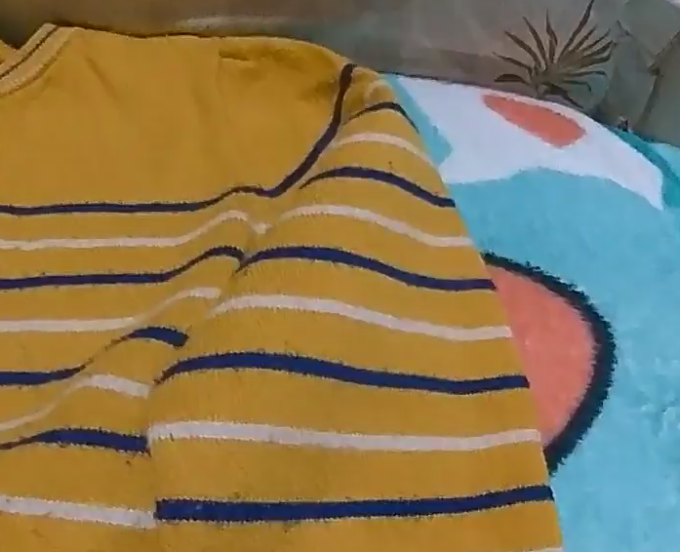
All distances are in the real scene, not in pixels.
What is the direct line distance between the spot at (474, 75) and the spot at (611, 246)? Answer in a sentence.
The 3D distance between the spot at (474, 75) and the spot at (611, 246) comes to 0.135 m.
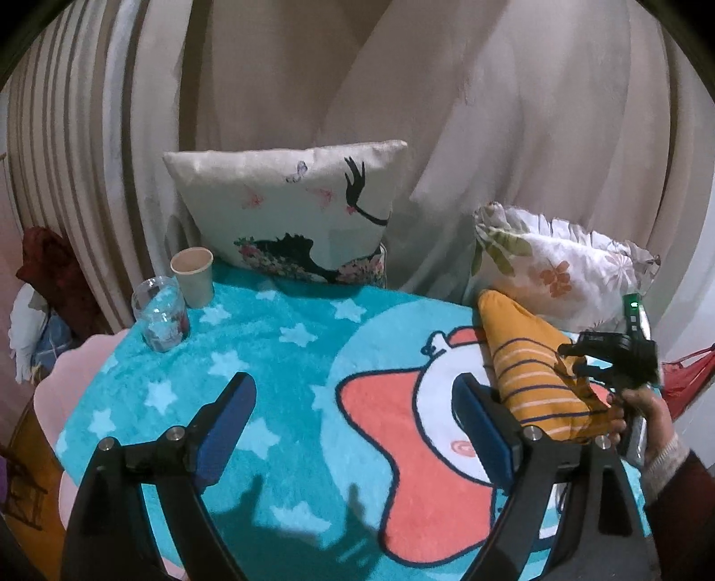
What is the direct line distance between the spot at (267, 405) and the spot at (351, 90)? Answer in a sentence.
The 3D distance between the spot at (267, 405) and the spot at (351, 90) comes to 0.456 m.
